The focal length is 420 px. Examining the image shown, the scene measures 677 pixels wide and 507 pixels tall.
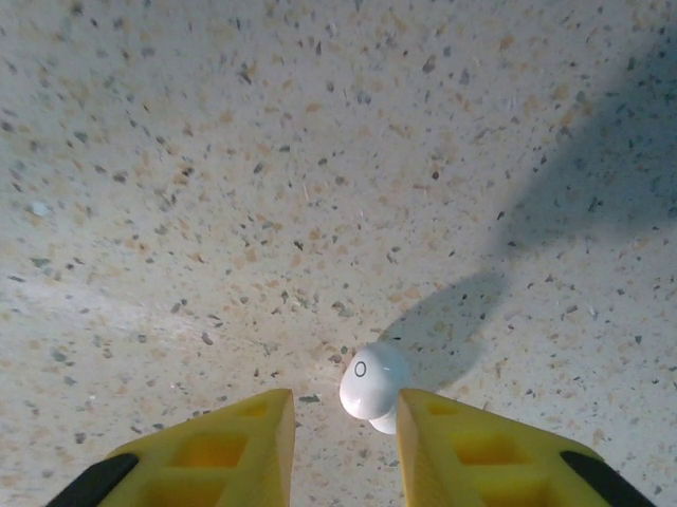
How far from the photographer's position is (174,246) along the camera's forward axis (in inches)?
4.20

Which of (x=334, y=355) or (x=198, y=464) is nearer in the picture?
(x=198, y=464)

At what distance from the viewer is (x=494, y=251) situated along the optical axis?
116mm

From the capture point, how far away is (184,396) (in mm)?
115

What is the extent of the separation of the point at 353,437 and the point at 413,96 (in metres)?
0.098

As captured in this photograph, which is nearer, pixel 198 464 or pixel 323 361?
pixel 198 464

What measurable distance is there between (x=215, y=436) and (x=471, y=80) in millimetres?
101

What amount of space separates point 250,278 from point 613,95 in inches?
4.31

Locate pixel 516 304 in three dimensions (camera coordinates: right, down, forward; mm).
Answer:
(51, 14, 120)

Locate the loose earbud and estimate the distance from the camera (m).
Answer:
(372, 383), 0.110 m

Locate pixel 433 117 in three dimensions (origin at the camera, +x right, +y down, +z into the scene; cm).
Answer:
(2.4, -3.6, 10.7)

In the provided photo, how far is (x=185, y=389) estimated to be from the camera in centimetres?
11.5

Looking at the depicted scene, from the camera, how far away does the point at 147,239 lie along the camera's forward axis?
0.106 metres

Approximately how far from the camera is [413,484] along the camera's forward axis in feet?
0.257

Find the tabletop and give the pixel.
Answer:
[316,158]

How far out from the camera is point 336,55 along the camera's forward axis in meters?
0.101

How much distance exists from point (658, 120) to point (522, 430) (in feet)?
0.324

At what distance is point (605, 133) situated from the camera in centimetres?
11.3
